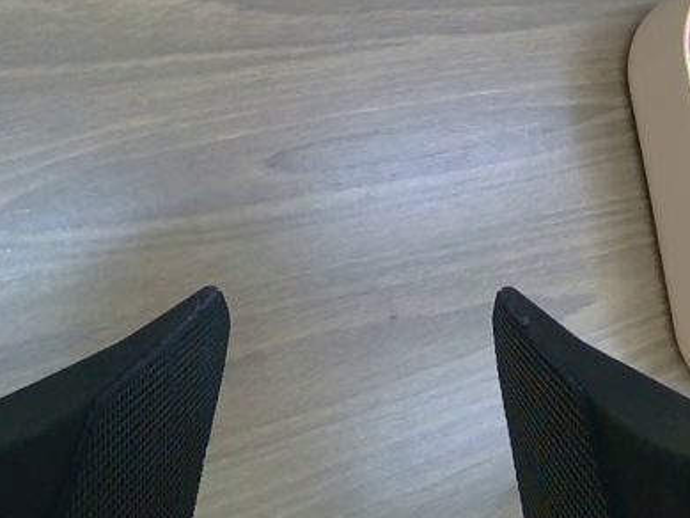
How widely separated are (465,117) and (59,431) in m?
0.231

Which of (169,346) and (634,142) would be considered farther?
(634,142)

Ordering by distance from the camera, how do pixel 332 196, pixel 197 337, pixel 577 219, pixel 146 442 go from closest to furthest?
1. pixel 146 442
2. pixel 197 337
3. pixel 332 196
4. pixel 577 219

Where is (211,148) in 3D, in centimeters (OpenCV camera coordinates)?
(-4.8, -4.1, 25.4)

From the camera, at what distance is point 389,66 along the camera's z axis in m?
0.272

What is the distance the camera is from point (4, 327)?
237 mm

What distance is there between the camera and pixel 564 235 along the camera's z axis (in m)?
0.294

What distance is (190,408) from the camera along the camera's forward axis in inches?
4.94

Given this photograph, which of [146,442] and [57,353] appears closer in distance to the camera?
[146,442]

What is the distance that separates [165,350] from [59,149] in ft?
0.507

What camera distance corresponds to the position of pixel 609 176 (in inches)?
11.81

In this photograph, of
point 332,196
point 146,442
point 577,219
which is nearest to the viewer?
point 146,442

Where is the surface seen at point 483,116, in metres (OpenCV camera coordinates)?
(0.058, -0.059, 0.284)

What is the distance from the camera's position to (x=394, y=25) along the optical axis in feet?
0.895

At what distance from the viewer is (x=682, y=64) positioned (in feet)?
0.860

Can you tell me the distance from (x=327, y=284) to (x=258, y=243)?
30 millimetres

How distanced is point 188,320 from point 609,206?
0.750 feet

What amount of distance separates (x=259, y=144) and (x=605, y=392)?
0.193m

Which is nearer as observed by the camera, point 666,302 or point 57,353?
point 57,353

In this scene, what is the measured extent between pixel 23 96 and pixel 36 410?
7.16 inches

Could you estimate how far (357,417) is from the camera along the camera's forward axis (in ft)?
0.883

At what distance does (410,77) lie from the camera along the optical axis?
0.901 ft

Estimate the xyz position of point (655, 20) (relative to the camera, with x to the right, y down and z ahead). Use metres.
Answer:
(0.132, -0.101, 0.281)
